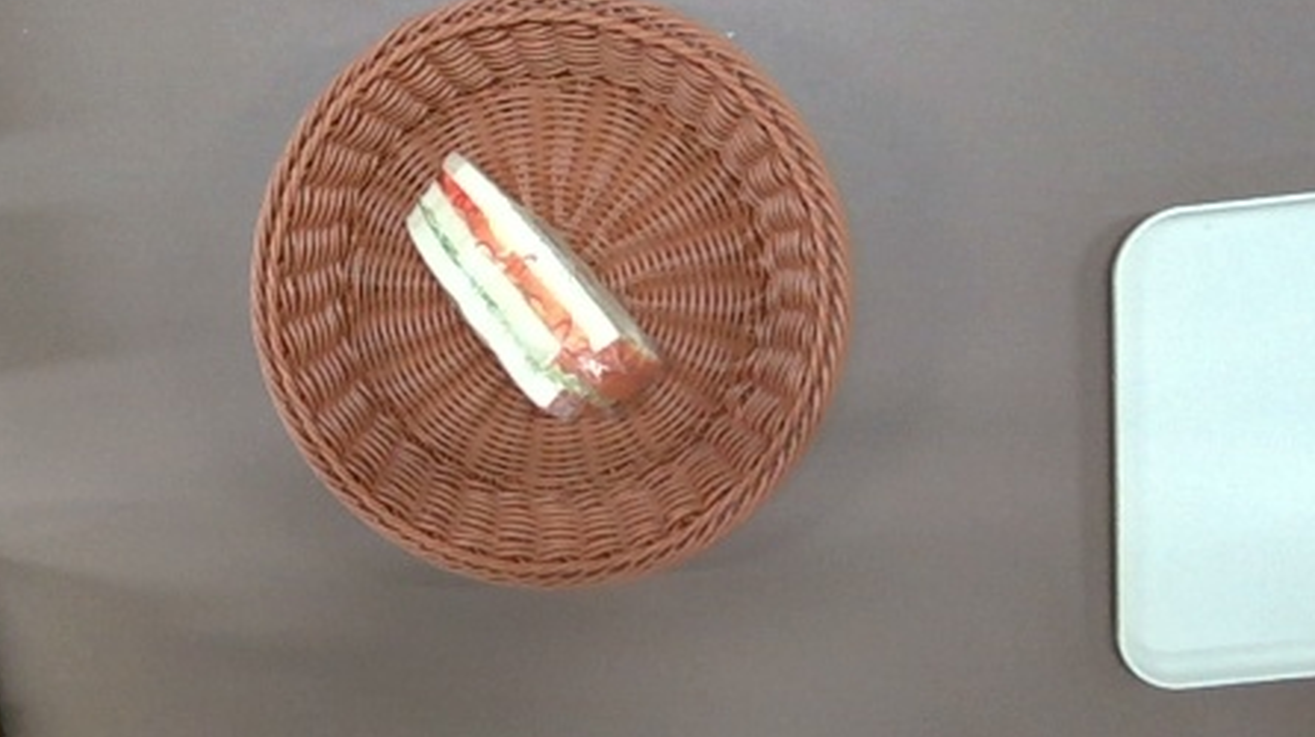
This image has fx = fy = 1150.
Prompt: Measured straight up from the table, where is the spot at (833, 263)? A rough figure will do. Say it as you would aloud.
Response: Six centimetres.

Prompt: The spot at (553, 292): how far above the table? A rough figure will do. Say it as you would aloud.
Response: Eleven centimetres.

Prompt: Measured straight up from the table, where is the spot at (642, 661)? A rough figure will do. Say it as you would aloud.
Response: Zero centimetres.

